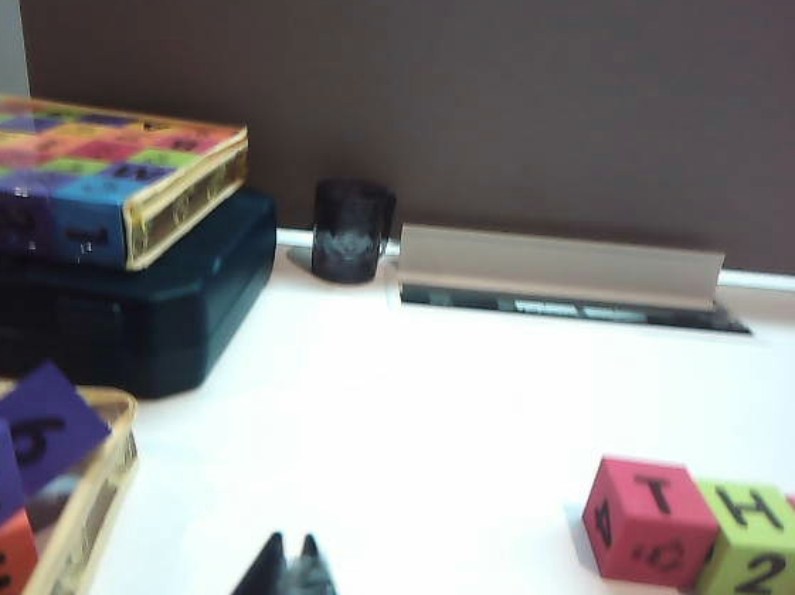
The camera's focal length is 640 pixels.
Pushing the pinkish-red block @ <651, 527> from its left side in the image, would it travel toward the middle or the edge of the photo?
the edge
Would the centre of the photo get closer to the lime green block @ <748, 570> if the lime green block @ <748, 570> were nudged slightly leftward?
yes
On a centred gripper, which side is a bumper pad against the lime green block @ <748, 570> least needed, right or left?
left
